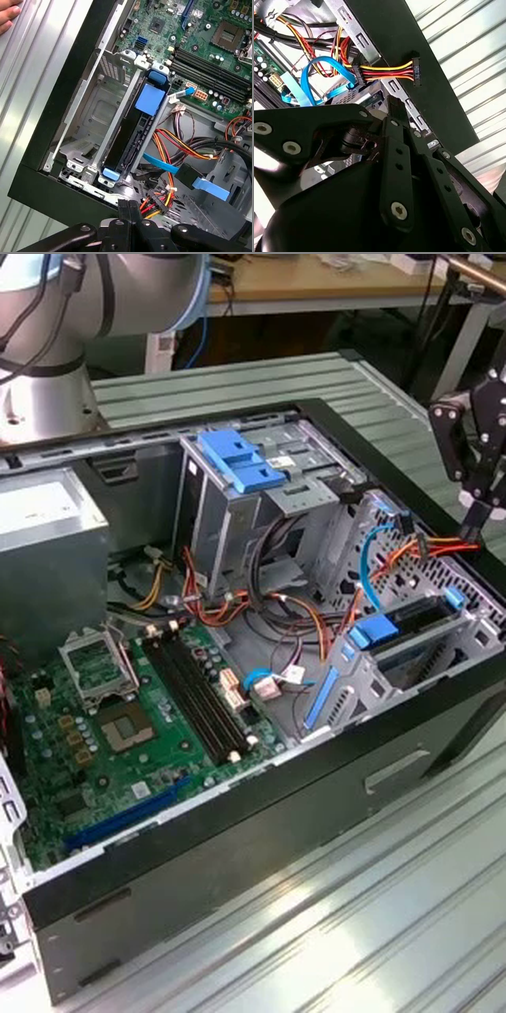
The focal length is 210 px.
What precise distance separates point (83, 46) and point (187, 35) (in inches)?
8.70

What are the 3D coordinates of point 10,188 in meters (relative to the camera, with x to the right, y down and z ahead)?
(-0.111, 0.060, 0.191)

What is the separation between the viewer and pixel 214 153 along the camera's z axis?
33.8cm

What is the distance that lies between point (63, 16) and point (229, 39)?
283mm

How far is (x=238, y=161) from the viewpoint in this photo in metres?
0.308

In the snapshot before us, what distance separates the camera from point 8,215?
37.3 cm

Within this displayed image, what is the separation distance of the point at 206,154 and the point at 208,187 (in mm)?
197

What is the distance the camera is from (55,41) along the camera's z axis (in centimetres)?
36.2

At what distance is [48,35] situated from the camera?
1.189 feet

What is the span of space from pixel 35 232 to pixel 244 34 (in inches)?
19.70

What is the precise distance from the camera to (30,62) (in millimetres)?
364

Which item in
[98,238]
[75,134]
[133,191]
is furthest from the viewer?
[75,134]

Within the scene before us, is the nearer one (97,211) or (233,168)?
(97,211)

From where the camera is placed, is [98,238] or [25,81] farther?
[25,81]

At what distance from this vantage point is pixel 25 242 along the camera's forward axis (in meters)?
0.374

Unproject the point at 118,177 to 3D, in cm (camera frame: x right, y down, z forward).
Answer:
(-0.7, 5.1, 20.5)

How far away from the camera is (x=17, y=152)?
369 mm

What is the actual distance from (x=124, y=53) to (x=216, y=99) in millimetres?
211

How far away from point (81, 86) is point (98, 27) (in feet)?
0.181

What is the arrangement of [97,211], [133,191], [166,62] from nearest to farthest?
[97,211] → [133,191] → [166,62]

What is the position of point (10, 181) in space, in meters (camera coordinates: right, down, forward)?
(-0.216, 0.103, 0.371)

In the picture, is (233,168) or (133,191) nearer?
(133,191)

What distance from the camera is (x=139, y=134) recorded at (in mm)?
213
